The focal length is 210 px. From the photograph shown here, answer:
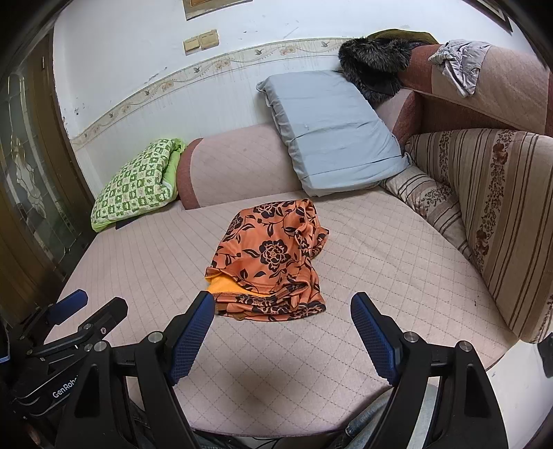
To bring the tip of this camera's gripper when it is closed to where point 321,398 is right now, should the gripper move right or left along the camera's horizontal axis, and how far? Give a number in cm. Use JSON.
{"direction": "right", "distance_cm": 6.3}

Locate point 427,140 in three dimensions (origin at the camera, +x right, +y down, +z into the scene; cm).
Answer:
(48.5, -31.1, 51.3)

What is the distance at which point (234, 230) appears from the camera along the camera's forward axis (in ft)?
1.565

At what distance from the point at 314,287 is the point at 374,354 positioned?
0.312 m

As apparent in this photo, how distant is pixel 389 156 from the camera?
22.96 inches

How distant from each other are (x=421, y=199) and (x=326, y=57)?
2.375ft

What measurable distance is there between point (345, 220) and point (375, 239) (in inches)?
4.28

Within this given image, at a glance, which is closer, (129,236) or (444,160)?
(444,160)

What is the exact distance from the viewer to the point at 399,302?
0.339 meters

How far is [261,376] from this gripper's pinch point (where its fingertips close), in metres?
0.253

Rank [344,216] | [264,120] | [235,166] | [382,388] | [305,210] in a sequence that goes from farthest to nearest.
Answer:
[264,120] → [235,166] → [344,216] → [305,210] → [382,388]

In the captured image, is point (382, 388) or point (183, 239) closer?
point (382, 388)

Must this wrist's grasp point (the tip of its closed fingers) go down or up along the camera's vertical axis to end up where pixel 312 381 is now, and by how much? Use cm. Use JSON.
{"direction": "down", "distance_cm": 18.8}

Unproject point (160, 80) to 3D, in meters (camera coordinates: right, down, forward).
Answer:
(-0.601, -0.796, 0.743)

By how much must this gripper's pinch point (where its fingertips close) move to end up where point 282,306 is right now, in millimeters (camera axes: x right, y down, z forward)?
(6, 88, 233)

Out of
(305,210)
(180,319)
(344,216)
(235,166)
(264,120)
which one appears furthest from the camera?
(264,120)

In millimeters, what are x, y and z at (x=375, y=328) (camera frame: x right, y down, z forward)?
(43, 41, 81)

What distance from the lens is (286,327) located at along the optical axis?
357 mm

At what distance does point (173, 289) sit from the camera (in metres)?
0.484

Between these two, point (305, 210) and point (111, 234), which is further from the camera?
point (111, 234)

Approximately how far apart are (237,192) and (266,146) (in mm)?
201

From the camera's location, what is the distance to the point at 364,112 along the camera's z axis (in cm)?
60.6

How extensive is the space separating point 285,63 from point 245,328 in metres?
0.998

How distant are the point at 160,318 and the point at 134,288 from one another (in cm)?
17.9

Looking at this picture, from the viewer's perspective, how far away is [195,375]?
0.303m

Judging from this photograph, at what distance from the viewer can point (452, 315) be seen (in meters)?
0.276

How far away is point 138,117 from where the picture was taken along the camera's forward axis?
0.852m
